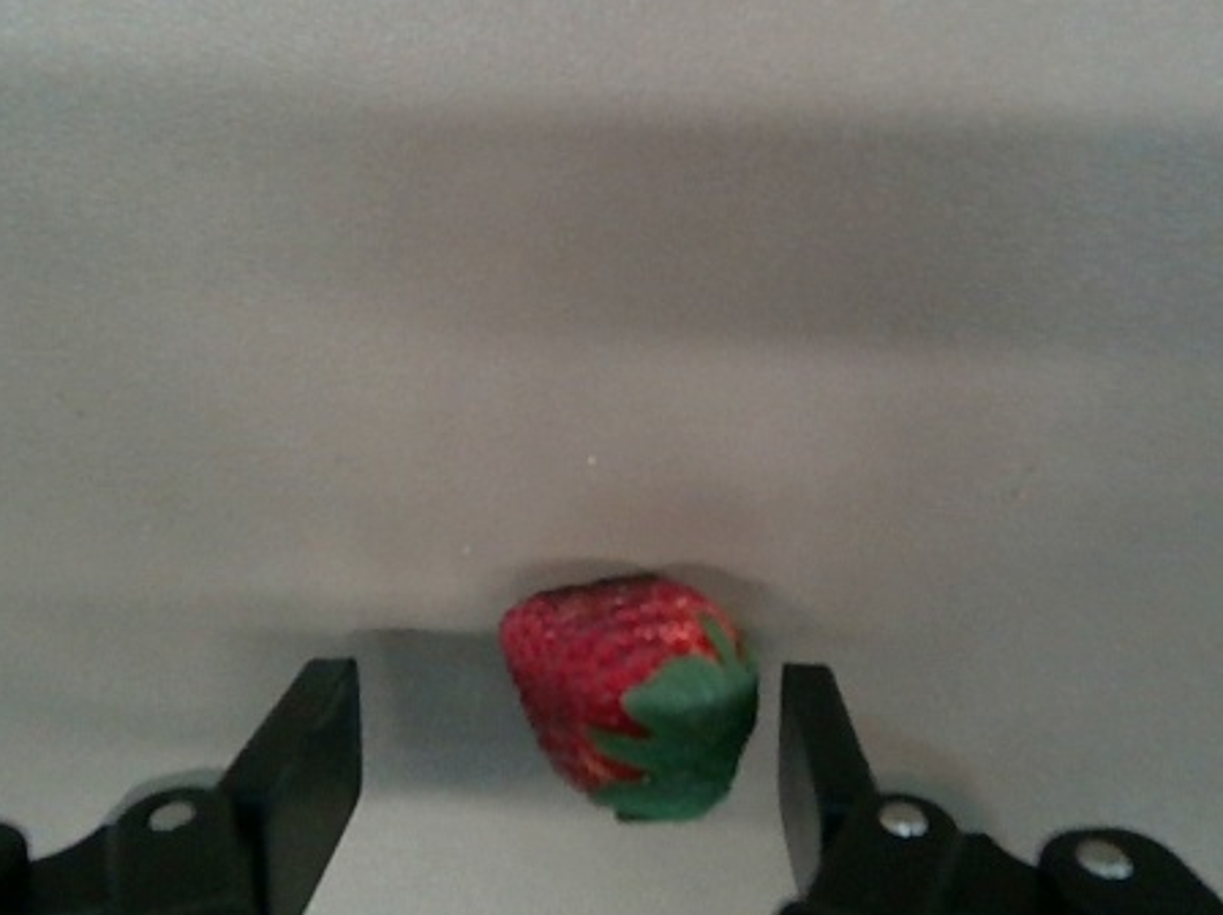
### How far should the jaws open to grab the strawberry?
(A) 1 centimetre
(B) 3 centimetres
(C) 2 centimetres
(B) 3 centimetres

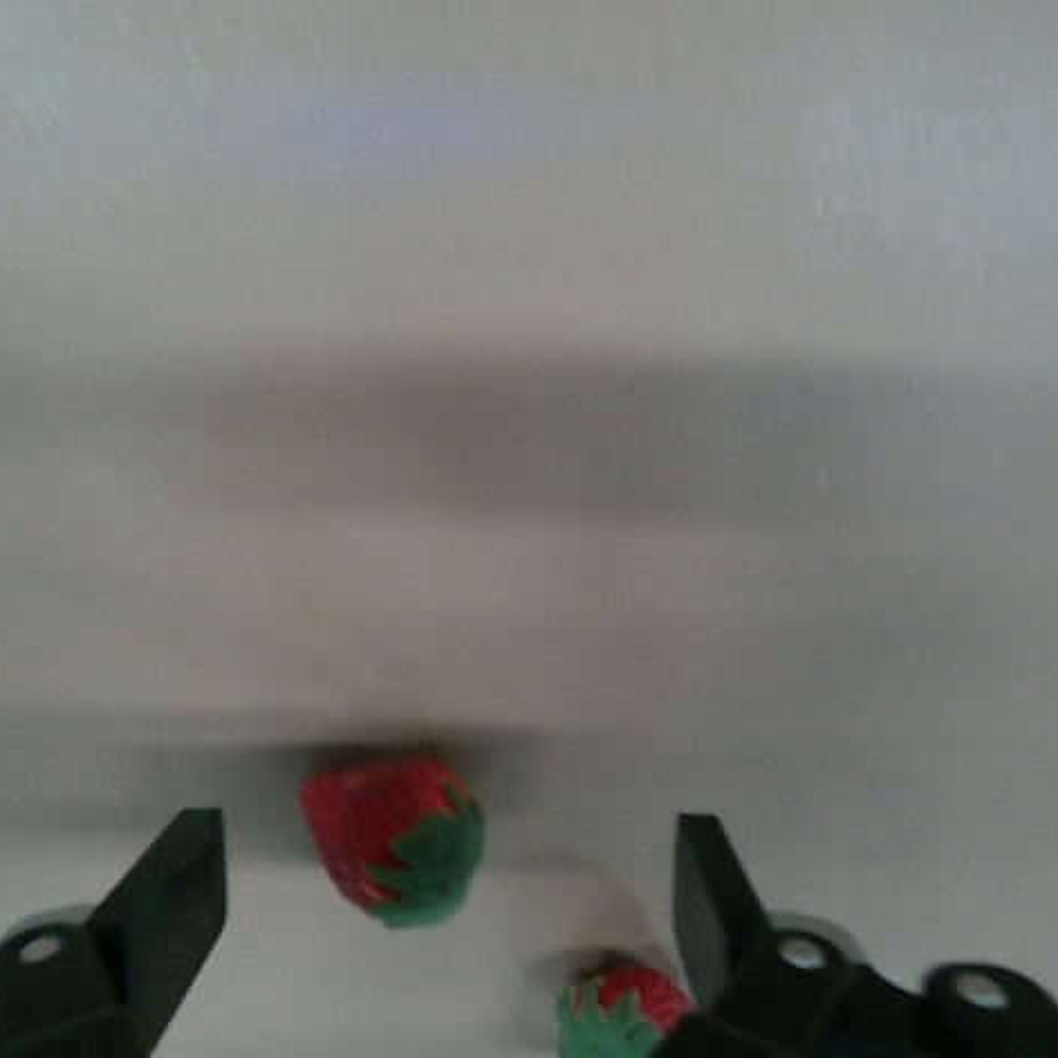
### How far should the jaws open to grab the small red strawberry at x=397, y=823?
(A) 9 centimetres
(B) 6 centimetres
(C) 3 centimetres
(C) 3 centimetres

